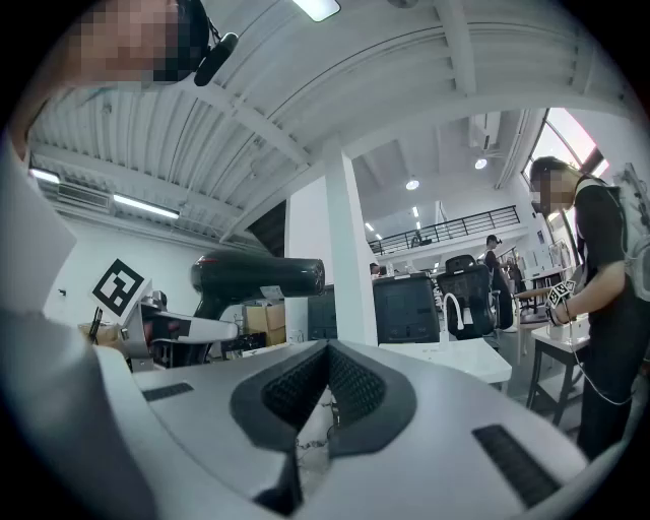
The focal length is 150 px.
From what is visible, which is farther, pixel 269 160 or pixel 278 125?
pixel 269 160

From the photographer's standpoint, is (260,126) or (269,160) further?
(269,160)

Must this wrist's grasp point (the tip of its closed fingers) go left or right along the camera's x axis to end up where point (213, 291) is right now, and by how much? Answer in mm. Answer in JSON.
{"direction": "left", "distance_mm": 152}

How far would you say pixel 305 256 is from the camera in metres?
1.89

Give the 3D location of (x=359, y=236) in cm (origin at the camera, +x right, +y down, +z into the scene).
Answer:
(24.0, -20.5, 114.8)

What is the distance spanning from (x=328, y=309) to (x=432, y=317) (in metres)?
0.95

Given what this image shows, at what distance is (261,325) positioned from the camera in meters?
1.59

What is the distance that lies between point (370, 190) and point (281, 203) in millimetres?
4534

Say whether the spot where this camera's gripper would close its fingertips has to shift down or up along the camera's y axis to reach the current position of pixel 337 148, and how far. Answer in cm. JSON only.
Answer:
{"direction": "up", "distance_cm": 121.7}

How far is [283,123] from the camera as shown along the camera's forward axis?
123.9 centimetres

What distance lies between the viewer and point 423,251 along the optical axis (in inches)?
200.71

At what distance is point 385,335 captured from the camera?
119.7cm

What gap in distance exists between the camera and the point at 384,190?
5.73 meters

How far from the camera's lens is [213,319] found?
17.6 centimetres

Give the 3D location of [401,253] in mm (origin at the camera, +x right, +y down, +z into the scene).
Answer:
(2730, -353, 5332)

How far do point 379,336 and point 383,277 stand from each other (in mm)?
515

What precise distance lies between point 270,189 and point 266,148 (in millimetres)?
565

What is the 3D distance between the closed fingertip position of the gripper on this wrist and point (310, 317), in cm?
161.2

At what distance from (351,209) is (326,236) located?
93.1 centimetres

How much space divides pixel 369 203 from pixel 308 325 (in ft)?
19.09

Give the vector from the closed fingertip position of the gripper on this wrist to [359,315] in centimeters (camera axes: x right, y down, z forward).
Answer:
(21.3, 29.0, 85.8)

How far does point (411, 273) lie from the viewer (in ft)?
3.81

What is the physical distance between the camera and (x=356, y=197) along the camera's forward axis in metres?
1.33

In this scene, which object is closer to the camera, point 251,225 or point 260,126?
point 260,126

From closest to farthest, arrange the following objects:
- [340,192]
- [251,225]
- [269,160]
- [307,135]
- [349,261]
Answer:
[349,261], [340,192], [307,135], [269,160], [251,225]

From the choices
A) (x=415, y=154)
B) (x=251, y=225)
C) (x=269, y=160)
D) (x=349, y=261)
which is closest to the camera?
(x=349, y=261)

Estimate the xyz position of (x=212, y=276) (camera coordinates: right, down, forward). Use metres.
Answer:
(-0.159, 0.019, 0.183)
